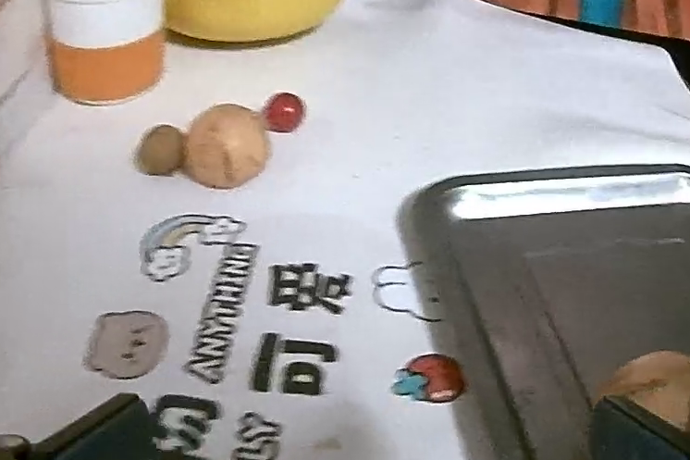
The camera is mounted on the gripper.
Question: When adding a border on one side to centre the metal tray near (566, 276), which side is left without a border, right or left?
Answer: Left

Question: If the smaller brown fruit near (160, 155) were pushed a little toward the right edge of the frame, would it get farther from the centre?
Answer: No

